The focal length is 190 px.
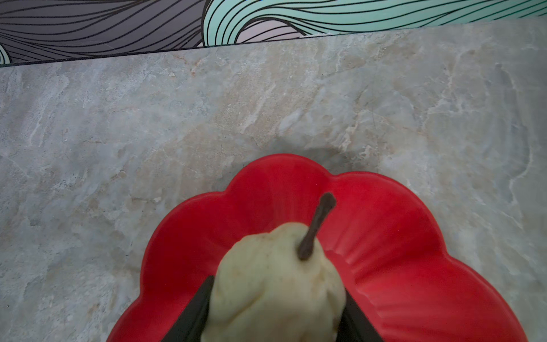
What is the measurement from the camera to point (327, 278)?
70 mm

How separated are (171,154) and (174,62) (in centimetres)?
14.2

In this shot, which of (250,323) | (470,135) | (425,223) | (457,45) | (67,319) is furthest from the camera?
(457,45)

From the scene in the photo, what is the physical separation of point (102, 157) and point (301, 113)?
0.248 meters

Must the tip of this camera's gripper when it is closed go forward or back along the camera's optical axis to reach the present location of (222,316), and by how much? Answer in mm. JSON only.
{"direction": "back", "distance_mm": 27}

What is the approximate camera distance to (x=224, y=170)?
0.215 m

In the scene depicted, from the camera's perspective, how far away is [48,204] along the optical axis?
219 mm

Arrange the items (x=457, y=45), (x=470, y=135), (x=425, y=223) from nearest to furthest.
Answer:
(x=425, y=223), (x=470, y=135), (x=457, y=45)

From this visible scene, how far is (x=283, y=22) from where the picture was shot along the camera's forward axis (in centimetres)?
28.3

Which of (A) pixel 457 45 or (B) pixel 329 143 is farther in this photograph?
(A) pixel 457 45

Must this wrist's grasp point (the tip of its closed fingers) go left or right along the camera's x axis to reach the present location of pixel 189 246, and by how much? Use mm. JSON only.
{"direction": "left", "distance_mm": 64}

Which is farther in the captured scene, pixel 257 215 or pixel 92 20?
pixel 92 20

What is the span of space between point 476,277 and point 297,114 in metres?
0.195

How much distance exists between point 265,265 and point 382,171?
182mm

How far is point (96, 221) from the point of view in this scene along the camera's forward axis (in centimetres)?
20.8

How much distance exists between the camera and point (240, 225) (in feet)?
0.557

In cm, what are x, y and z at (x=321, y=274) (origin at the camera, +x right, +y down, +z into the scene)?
(1.9, 3.3, 6.9)

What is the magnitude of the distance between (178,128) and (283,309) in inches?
9.18

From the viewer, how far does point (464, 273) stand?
0.122 meters

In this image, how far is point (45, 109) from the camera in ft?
0.881

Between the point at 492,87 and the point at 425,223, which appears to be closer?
the point at 425,223

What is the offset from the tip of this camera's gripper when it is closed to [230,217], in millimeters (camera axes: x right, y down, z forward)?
(-32, -18, 69)

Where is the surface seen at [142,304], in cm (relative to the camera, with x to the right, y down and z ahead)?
(-8.8, 8.3, 13.3)

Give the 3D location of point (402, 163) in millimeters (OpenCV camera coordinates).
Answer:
(140, -13, 201)

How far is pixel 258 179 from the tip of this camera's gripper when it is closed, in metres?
0.081

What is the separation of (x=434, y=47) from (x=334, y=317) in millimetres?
331

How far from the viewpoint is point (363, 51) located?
0.256m
